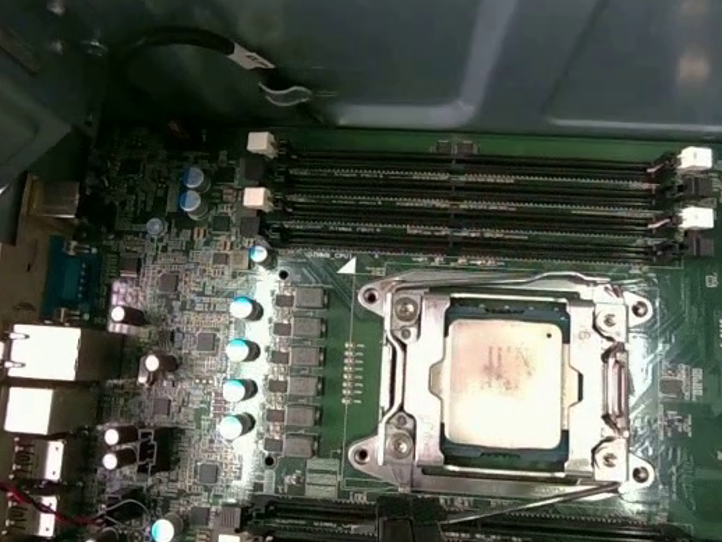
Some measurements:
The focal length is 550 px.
Please tell me whether the spot at pixel [342, 46] or the spot at pixel [692, 268] is farther from the camera.
[a] the spot at pixel [342, 46] [b] the spot at pixel [692, 268]
Answer: [b] the spot at pixel [692, 268]
Camera distance of the spot at pixel [229, 192]?
[a] 4.5 centimeters [b] 20.8 centimeters [c] 2.1 centimeters [d] 9.6 centimeters
Answer: [b] 20.8 centimeters
Could you check if the spot at pixel [57, 183] is closer to the camera than 9 centimeters?
[a] Yes [b] No
Answer: [b] No
How much distance separates the camera from the spot at pixel [282, 531]?
[a] 18.2 centimeters [b] 45.3 centimeters [c] 71.4 centimeters [d] 28.7 centimeters
Answer: [a] 18.2 centimeters
Tell me how far into the scene the spot at pixel [271, 236] sits, measured from the camera.
[a] 19.2 centimeters [b] 71.2 centimeters [c] 29.8 centimeters [d] 46.0 centimeters
Answer: [a] 19.2 centimeters
What's the range from the camera to the spot at pixel [627, 101]?
[a] 18.1 centimeters [b] 34.1 centimeters
Answer: [a] 18.1 centimeters
